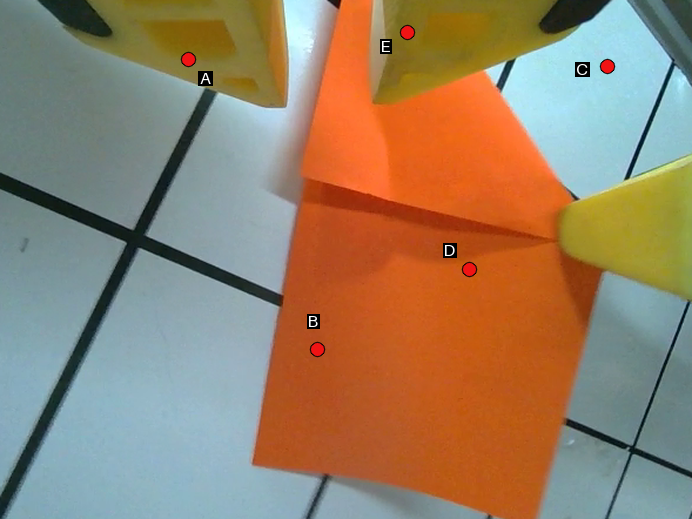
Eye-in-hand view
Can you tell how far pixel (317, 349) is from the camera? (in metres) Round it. 0.16 m, roughly.
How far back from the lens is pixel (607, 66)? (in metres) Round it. Looks like 0.22 m.
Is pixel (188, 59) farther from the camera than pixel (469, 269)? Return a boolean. false
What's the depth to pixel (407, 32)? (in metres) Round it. 0.06 m, roughly.
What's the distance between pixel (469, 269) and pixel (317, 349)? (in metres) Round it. It comes to 0.07 m.
